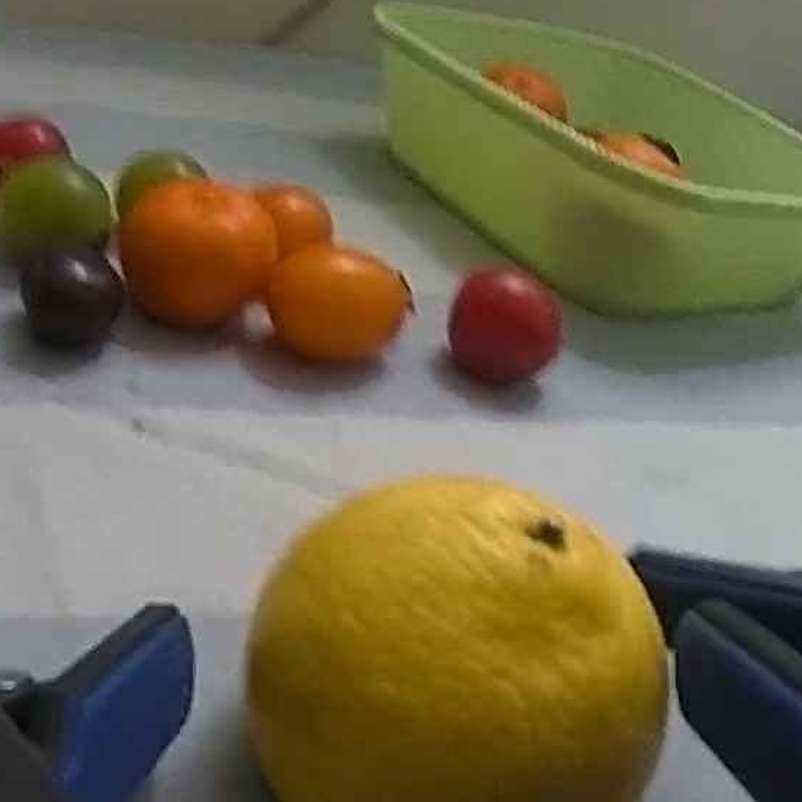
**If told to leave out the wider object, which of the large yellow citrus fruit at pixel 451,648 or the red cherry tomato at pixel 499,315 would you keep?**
the red cherry tomato

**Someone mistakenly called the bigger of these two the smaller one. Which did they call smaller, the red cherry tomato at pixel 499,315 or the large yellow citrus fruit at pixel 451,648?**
the large yellow citrus fruit

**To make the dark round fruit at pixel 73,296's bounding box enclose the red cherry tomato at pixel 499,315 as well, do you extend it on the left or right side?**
right

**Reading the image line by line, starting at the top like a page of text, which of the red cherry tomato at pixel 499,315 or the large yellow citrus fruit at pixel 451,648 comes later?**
the large yellow citrus fruit

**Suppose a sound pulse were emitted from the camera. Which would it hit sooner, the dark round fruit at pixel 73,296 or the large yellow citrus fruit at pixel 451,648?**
the large yellow citrus fruit

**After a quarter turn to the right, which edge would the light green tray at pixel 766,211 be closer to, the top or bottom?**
bottom

